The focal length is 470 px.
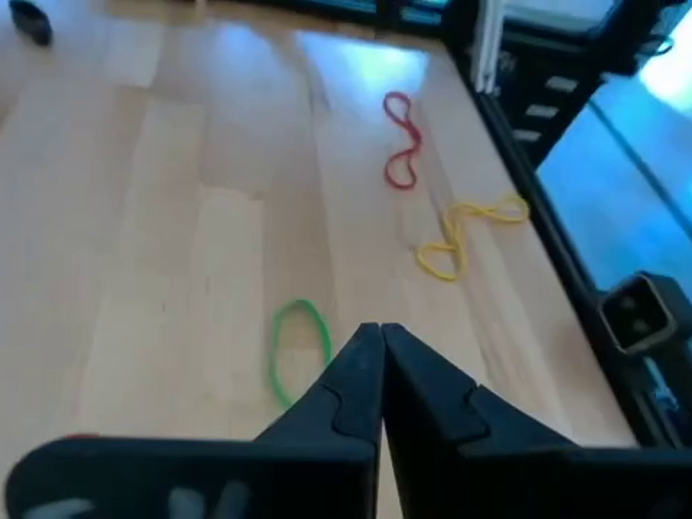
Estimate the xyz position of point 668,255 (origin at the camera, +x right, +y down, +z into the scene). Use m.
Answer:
(1.277, -0.014, 1.904)

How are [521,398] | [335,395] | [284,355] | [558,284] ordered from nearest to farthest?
[335,395]
[284,355]
[521,398]
[558,284]

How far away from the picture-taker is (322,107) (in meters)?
0.440

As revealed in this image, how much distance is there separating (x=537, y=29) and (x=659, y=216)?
1809 mm

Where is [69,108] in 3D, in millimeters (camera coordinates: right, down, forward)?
(-213, -116, 349)

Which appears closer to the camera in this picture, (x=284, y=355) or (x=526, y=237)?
(x=284, y=355)

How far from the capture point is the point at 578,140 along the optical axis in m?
2.315

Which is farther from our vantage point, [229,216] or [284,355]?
[229,216]

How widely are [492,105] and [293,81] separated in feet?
0.731

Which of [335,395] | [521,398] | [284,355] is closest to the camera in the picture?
[335,395]

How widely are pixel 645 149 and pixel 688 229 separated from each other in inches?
22.30

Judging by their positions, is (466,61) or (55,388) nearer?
(55,388)

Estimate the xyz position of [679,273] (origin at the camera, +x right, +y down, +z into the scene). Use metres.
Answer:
(1.281, 0.053, 1.845)

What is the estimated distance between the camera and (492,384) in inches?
11.72

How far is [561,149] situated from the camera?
221.9cm

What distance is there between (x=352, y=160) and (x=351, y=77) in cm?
13.6

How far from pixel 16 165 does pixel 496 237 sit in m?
0.359

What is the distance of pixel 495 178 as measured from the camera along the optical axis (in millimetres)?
441

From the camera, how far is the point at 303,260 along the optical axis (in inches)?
12.54

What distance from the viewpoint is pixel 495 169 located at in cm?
45.2

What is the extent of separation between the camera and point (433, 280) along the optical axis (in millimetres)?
339

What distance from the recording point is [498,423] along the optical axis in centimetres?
6.3

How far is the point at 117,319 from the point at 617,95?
319.1 centimetres
